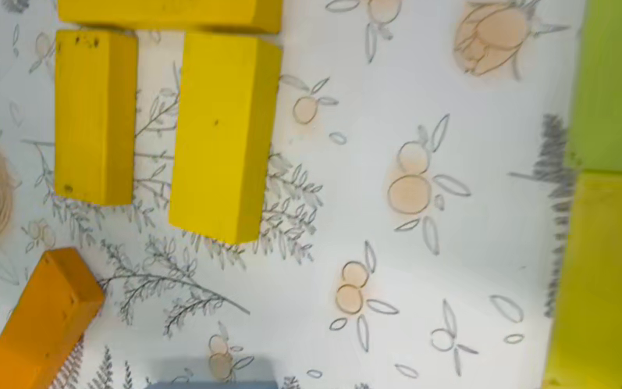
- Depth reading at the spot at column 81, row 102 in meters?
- 0.201 meters
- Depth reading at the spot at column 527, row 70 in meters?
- 0.142 meters
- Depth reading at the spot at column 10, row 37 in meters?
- 0.240 meters
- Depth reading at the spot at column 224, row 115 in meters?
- 0.170 meters
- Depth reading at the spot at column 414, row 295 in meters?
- 0.157 meters
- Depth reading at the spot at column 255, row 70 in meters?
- 0.164 meters
